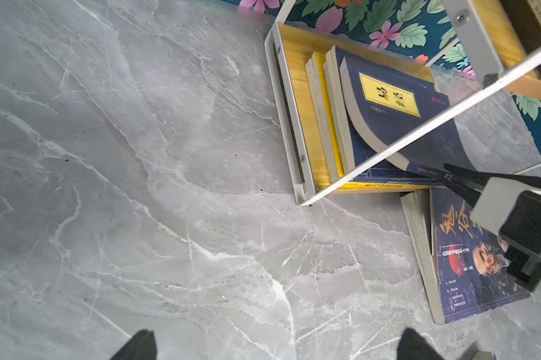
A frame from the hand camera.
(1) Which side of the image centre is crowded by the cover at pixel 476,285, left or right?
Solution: Right.
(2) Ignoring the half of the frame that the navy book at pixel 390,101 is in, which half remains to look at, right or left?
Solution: Left.
